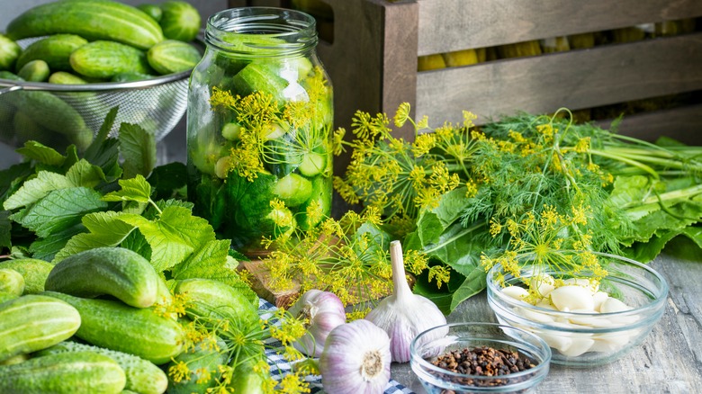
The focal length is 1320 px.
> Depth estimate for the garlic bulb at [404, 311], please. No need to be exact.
~0.94 meters
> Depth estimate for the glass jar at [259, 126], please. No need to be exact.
~1.01 meters
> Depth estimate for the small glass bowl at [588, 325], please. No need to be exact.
~0.92 meters
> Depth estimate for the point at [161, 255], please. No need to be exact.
~0.94 meters
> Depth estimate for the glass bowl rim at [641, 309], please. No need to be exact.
~0.92 meters
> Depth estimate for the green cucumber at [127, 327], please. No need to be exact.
~0.83 meters
